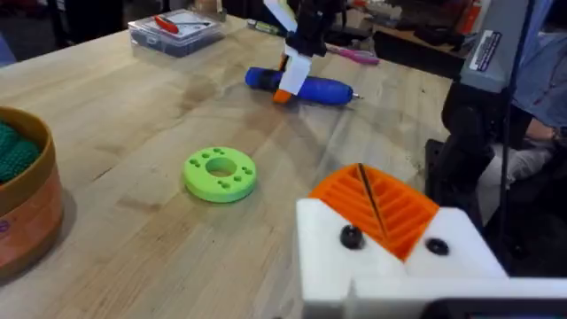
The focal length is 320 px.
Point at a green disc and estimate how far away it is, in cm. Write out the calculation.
Pixel: (219, 169)
Endpoints: (183, 175), (255, 175)
Span in pixels = 255 - 183 = 72 px
Actual span ≈ 8.6 cm
Distance from the camera = focal length * actual span / span in pixels = 320 * 8.6 / 72 = 38.2 cm
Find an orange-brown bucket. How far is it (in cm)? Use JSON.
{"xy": [30, 194], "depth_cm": 24.6}
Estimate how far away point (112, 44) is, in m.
0.679
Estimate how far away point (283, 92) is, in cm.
57.6
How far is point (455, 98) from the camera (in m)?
0.402
